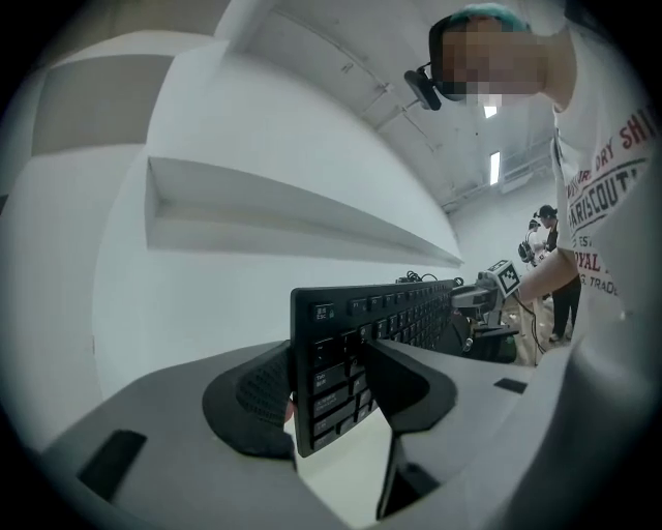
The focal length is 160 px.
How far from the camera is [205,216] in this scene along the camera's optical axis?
37.0cm

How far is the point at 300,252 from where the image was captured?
551 mm

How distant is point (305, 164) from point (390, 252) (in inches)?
29.83

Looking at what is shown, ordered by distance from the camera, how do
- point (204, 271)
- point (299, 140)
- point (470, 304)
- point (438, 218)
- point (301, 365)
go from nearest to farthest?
point (301, 365) → point (470, 304) → point (204, 271) → point (299, 140) → point (438, 218)

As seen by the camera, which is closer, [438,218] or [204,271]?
[204,271]

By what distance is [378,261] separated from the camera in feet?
2.826

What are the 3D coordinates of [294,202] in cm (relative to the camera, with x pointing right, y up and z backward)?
(-12.1, 19.8, -47.7)

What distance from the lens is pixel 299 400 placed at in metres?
0.084

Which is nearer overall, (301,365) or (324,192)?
(301,365)

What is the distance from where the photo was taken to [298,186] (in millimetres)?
417

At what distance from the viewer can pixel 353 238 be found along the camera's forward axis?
777 mm

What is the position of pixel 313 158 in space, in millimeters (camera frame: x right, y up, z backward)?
(-66, 389, -513)

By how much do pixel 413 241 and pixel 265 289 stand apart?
1.096 meters

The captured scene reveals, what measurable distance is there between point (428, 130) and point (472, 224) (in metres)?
2.988

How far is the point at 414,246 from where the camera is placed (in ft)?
4.079

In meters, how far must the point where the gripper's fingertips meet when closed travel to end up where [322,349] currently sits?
0.022

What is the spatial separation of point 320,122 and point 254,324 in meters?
0.997

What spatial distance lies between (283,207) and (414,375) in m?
0.531

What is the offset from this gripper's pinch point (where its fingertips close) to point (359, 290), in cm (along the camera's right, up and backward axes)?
(1.2, 3.4, 0.0)

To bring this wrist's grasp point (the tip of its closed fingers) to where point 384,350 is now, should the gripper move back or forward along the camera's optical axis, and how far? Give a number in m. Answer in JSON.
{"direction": "back", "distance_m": 0.024}

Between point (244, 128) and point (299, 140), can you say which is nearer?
point (244, 128)

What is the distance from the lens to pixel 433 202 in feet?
8.639

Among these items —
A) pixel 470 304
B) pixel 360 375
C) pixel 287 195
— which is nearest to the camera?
pixel 360 375

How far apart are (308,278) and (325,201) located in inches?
10.67

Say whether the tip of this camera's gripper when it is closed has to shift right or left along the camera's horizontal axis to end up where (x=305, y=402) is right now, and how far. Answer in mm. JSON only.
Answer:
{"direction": "left", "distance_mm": 26}

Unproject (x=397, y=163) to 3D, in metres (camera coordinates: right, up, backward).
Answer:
(0.793, 1.216, -1.613)

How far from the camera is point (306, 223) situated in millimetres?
607
